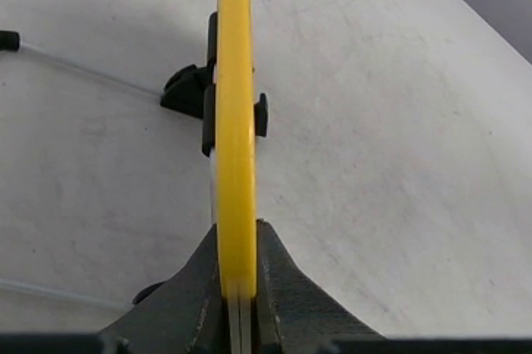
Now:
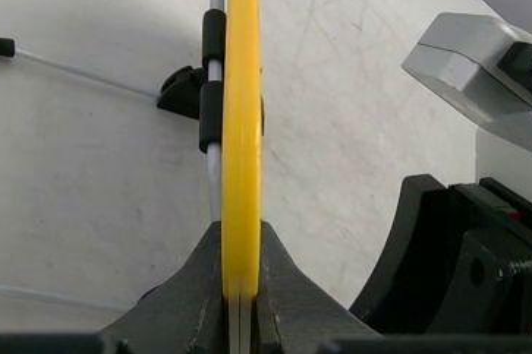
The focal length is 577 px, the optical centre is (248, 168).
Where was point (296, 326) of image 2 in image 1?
on the gripper
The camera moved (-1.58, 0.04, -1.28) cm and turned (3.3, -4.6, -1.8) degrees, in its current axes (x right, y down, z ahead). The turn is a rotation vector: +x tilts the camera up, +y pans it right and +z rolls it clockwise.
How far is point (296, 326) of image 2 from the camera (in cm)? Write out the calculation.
In image 1: it moves with the camera, so can't triangulate
Depth ≈ 8.1 cm
